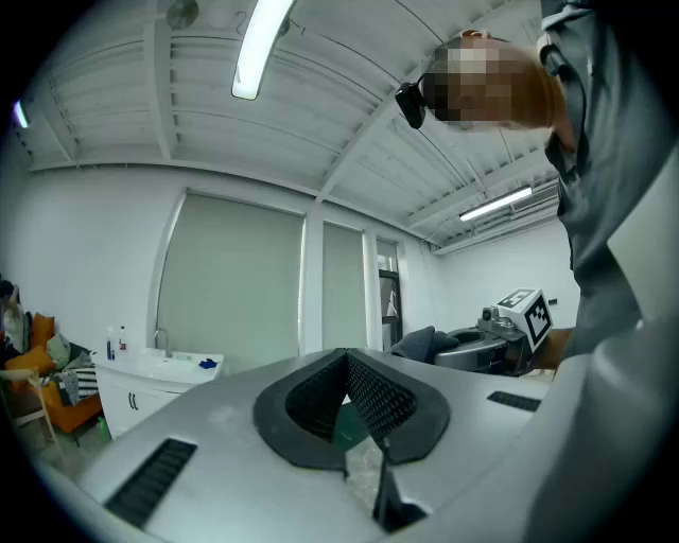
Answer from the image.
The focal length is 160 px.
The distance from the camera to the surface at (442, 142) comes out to 1.2 metres.
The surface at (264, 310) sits 1.6 metres from the camera.
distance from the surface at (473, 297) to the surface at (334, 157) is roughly 3.6 metres
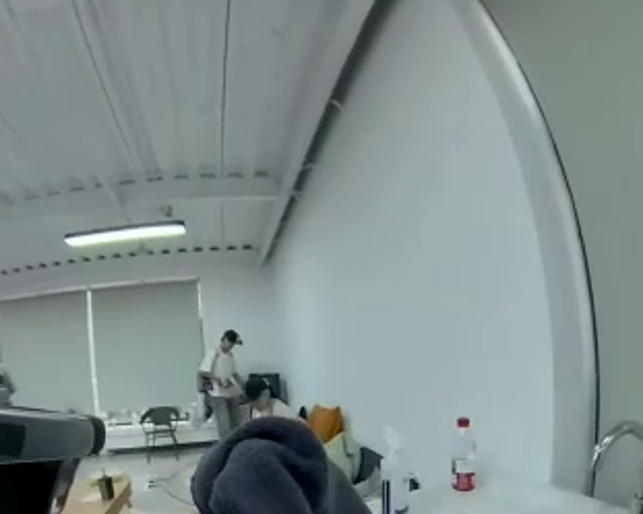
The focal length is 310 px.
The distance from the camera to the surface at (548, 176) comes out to 0.8 metres.
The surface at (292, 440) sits 0.1 metres from the camera.
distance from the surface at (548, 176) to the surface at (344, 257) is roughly 1.2 metres
